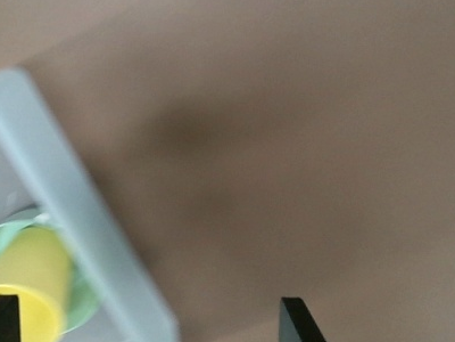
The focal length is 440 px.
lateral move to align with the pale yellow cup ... 9 centimetres to the left.
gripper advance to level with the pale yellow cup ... 14 centimetres.
